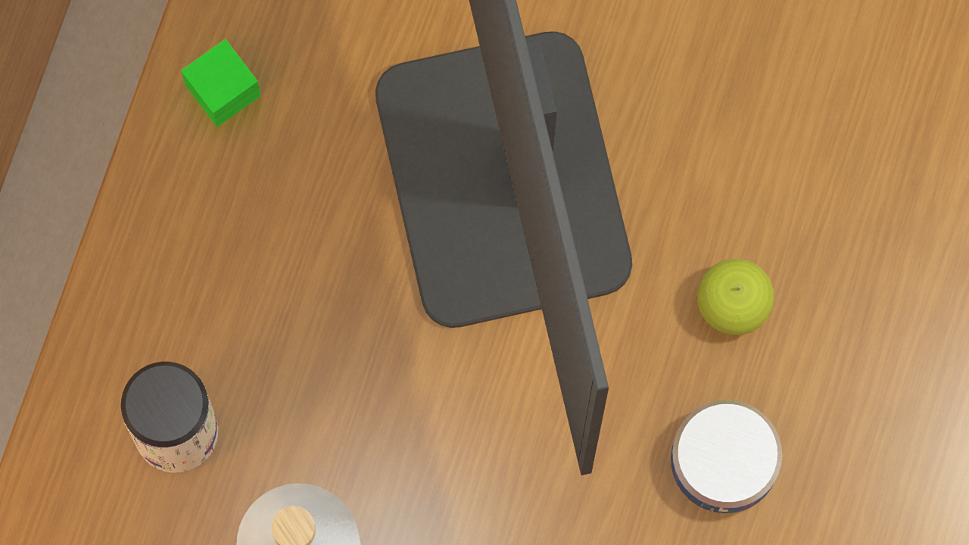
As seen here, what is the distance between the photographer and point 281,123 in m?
2.931

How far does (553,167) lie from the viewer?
7.956 ft

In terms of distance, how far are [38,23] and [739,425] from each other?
1159mm

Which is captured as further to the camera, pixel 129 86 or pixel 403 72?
pixel 129 86

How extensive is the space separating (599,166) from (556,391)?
184 mm

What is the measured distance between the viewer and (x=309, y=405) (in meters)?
2.881

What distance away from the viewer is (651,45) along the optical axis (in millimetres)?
2947

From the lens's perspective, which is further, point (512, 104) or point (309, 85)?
point (309, 85)

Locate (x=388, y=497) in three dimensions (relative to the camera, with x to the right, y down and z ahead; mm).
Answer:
(-75, 176, 2865)

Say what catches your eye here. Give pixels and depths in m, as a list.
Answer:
- can (169, 416): 2.754 m
- monitor (480, 200): 2.908 m

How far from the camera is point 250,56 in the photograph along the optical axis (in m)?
2.944

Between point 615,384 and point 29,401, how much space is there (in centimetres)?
46.1

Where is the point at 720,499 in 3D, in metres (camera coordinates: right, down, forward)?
(0.182, 0.175, 2.831)

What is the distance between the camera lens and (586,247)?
290.0 cm

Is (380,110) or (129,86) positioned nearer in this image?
(380,110)

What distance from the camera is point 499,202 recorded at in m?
2.908

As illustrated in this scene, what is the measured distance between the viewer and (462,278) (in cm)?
289.4

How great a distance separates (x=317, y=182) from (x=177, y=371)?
23.7cm
